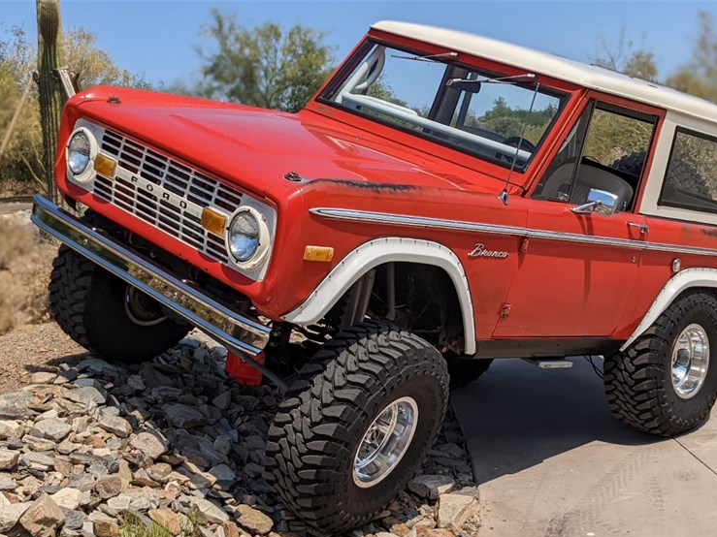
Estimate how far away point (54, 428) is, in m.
4.09
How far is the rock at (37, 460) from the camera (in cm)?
383.2
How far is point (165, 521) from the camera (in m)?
3.65
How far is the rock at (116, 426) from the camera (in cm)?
421.9
